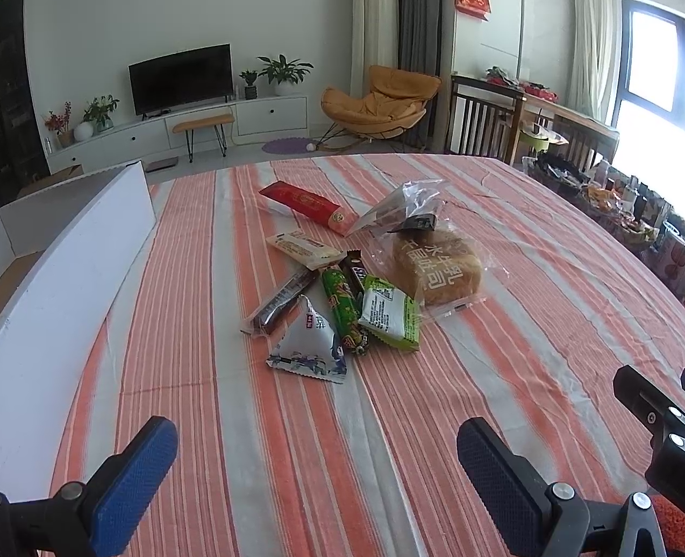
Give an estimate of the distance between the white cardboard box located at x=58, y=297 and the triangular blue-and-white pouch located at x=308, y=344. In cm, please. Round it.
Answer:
21
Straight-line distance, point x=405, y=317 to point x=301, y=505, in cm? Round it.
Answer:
16
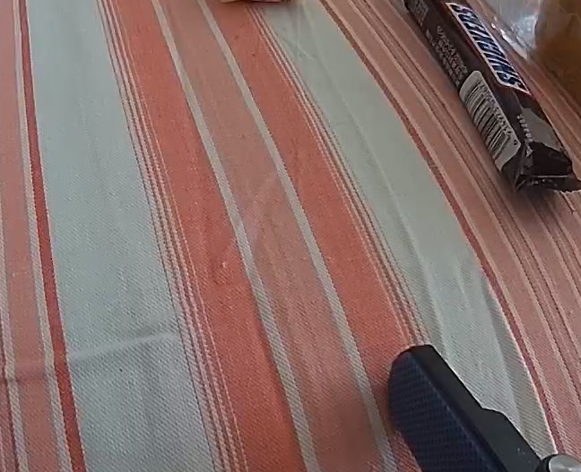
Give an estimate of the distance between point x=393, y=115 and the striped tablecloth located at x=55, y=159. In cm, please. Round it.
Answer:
10
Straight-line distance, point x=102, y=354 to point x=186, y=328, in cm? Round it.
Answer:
2
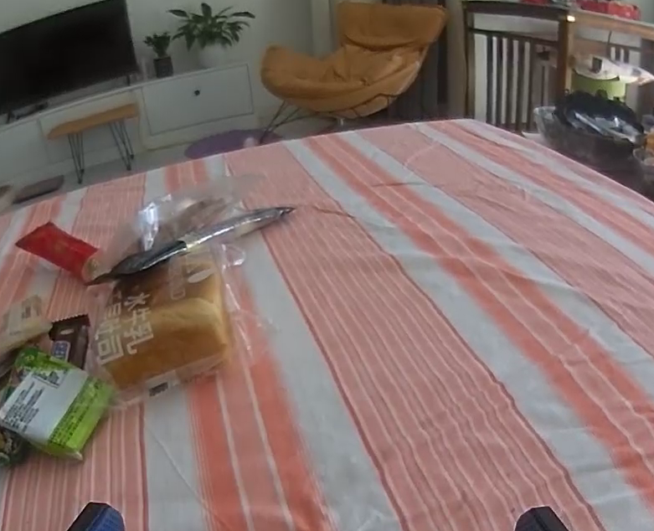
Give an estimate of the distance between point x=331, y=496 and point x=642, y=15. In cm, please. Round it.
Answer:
349
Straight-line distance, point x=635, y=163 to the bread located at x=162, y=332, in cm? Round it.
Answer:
73
